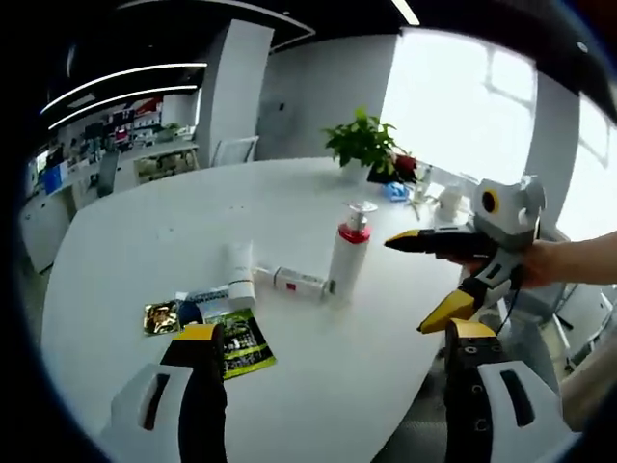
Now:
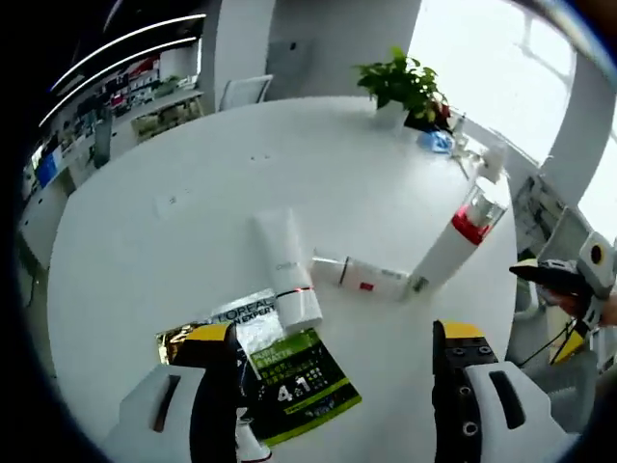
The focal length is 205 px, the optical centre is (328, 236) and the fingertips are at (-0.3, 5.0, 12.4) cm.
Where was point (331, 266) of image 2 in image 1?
[268, 274]
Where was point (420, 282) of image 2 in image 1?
[331, 284]
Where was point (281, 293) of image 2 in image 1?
[232, 282]
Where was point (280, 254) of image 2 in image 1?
[236, 263]
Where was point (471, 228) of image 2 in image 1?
[352, 232]
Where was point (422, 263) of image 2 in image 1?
[331, 269]
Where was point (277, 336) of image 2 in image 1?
[225, 310]
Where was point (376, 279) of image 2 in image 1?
[298, 281]
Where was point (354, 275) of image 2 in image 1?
[282, 278]
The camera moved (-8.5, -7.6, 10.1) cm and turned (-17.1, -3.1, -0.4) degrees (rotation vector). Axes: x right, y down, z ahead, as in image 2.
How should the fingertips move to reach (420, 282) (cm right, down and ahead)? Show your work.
Match in image 1: (331, 284)
Lens distortion: too large to triangulate
Estimated depth ≈ 21.6 cm
Right of the camera ≈ 10.7 cm
Down from the camera ≈ 5.2 cm
From the fingertips = (right, down, depth) − fingertips = (10.7, 5.2, 21.6) − (-0.3, 5.0, 12.4) = (11.0, 0.2, 9.2) cm
Between the fingers? no
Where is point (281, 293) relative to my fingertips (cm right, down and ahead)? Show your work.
Match in image 1: (232, 282)
Lens distortion: small
With the camera's turn undone = (232, 282) rotated by (17.1, 3.1, 0.4) degrees = (247, 219)
Parallax in y = 219 − 293 = -74 px
Pixels from centre = 219 − 236 = -17 px
Depth = (focal length × move down − pixels from centre × move ahead) / parallax = (205 × (-7.6) − (-17) × 10.1) / (-74) = (-1558 − (-171.7)) / (-74) = -1386.3 / (-74) = 18.7 cm
Right of the camera ≈ -4.5 cm
Down from the camera ≈ 5.5 cm
From the fingertips = (right, down, depth) − fingertips = (-4.5, 5.5, 18.7) − (-0.3, 5.0, 12.4) = (-4.2, 0.5, 6.3) cm
Between the fingers? no
